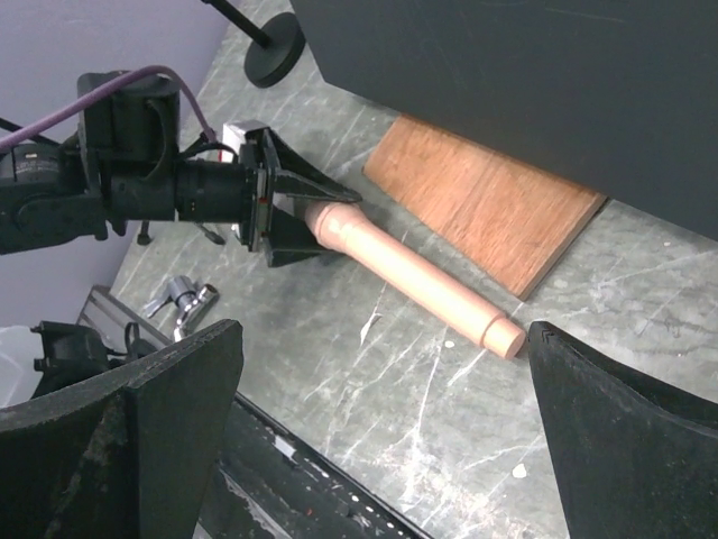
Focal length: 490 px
Prompt: If the gripper moves left in the camera's view, relative to the peach microphone is it heading away from it or toward it?
Response: toward it

Prompt: Holding the peach microphone still, which way must the gripper be shifted, right or left as the camera sees it, to end up at the peach microphone?
Response: left

Prompt: Someone sharing the camera's viewpoint is told to glance toward the wooden board @ <509, 212>. With 12 o'clock straight ahead, should they glance nearer 9 o'clock or 3 o'clock?
Response: 3 o'clock

